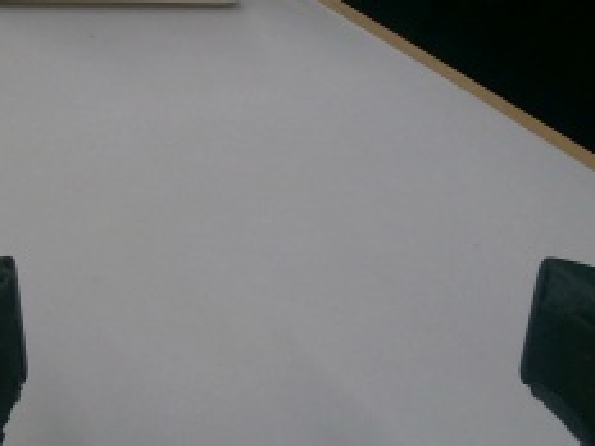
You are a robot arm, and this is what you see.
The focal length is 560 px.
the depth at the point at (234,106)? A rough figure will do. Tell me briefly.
Roughly 32 centimeters from the viewpoint.
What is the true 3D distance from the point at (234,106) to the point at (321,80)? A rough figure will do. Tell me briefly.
About 9 centimeters apart.
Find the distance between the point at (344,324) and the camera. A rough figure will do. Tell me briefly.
Depth: 21 centimeters.
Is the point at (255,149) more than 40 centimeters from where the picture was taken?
Nope.
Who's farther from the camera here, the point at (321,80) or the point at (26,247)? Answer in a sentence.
The point at (321,80) is further away.
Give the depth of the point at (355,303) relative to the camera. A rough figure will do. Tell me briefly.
Approximately 22 centimeters.
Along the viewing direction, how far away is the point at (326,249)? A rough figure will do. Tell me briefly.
Estimated at 24 centimeters.
